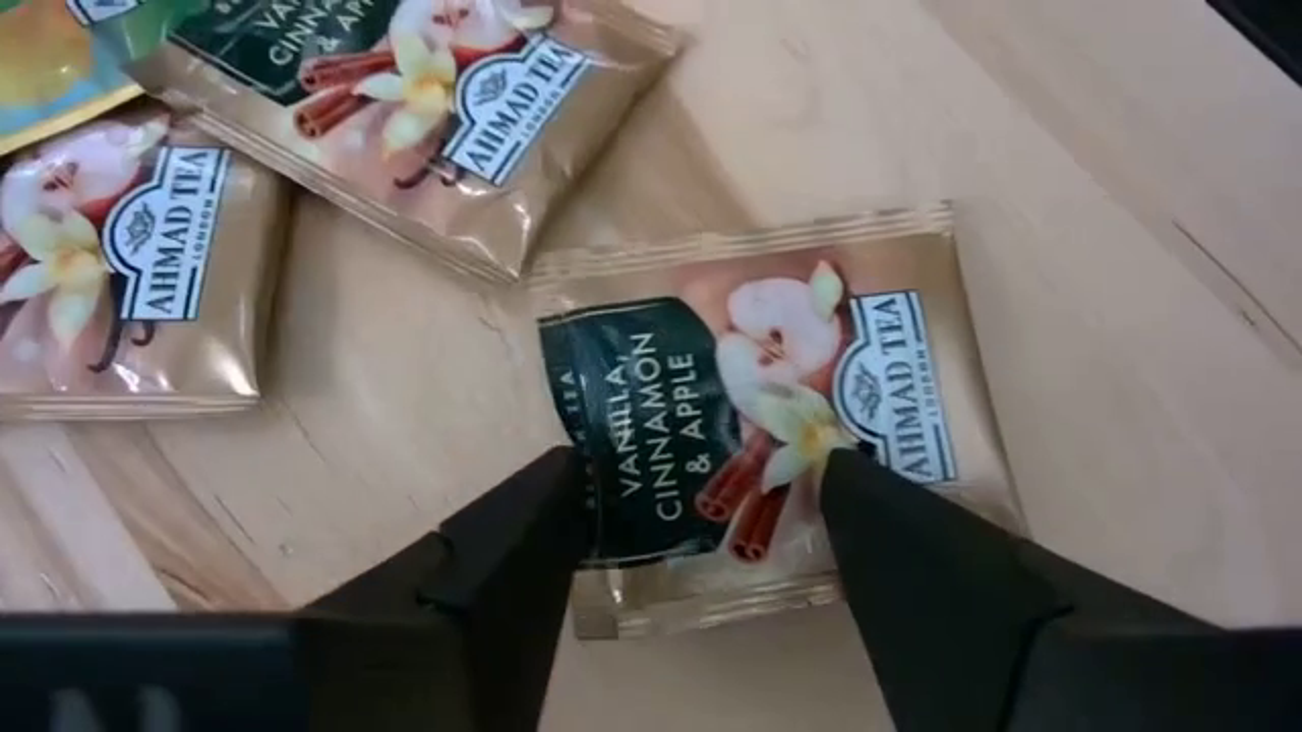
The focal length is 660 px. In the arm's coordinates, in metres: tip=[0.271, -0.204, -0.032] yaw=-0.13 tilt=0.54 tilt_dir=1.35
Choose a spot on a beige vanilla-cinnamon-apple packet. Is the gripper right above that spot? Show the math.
Beige vanilla-cinnamon-apple packet: at (763, 409)
Going straight down, the gripper lands at: (716, 487)
Error right in the picture ≈ 0.007 m
Error up in the picture ≈ 0.012 m
Picture right, in the arm's axes = (cos(yaw), sin(yaw)) = (cos(-0.13), sin(-0.13)) = (0.992, -0.130)
Picture up, in the arm's axes = (-sin(yaw), cos(yaw)) = (0.130, 0.992)
Move = error right · picture right + error up · picture up = 0.007 · (0.992, -0.130) + 0.012 · (0.130, 0.992) = (0.009, 0.011) m
Target = tip + move = (0.271, -0.204) + (0.009, 0.011) = (0.280, -0.193) m
Distance to move = √(0.009² + 0.011²) = 0.014 m
Lined up (within 0.02 m)? 0.014 < 0.02, so yes
